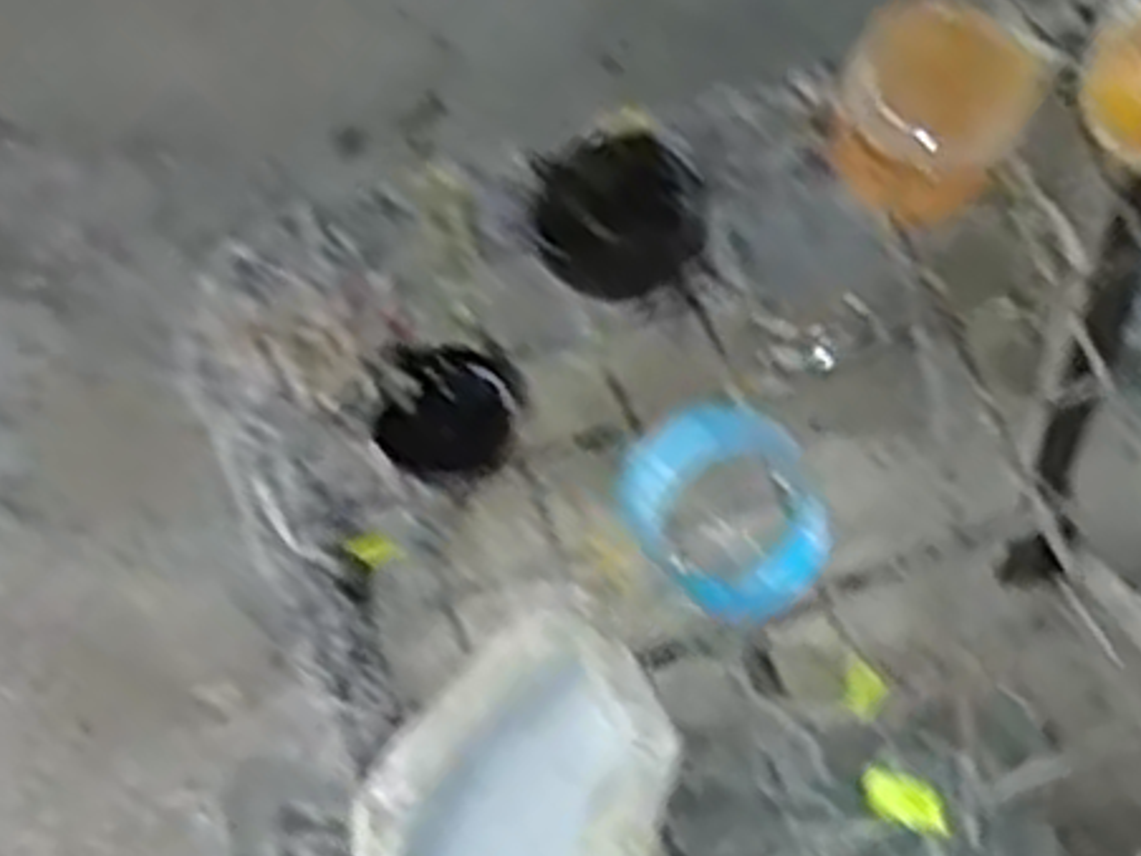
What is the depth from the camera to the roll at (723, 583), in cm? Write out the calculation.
Edge pixels: (658, 421), (802, 602)
True size across the line of sight: about 10.2 cm
Apparent size = sqrt((802 - 658)^2 + (602 - 421)^2) = 231 px
Focal length: about 1580 px
Depth = focal length * true size / apparent size = 1580 * 10.2 / 231 = 69.8 cm
